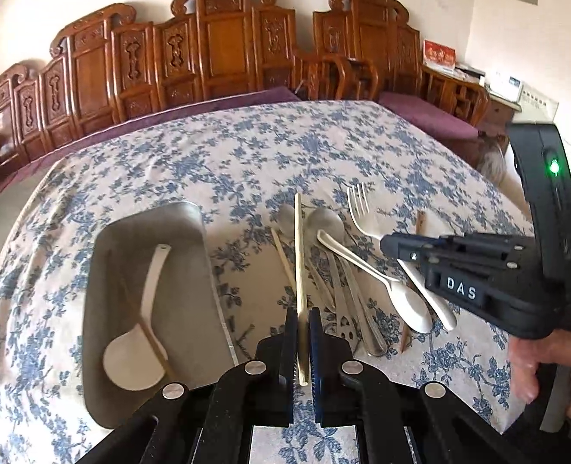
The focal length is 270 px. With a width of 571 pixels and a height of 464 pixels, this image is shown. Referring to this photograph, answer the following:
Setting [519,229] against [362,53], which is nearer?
[519,229]

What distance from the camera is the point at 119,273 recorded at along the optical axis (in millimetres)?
253

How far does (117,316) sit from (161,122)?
974mm

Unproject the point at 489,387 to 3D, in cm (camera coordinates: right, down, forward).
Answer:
(18.8, 14.2, 15.7)

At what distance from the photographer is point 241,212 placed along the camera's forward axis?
0.332m

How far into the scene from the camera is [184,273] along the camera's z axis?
26.0 centimetres

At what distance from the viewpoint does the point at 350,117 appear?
60.8 centimetres

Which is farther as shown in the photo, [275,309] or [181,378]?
[275,309]

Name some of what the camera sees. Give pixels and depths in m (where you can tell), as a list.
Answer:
- pale chopstick (298, 258)
- metal tray (201, 284): 0.251 m
- white spoon (390, 284): 0.231 m
- blue floral cloth (261, 151): 0.457 m

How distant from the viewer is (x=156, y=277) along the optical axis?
0.755 feet

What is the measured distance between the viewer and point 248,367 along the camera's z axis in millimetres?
78

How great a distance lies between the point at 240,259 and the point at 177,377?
0.138 meters

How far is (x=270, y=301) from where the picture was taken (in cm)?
24.0

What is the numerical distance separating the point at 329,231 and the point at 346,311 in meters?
0.099

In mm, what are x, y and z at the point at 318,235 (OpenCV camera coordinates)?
(36, 3, 287)

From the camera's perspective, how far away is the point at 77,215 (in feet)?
1.110

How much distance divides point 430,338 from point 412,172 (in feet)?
1.010

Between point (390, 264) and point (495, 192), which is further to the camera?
point (495, 192)
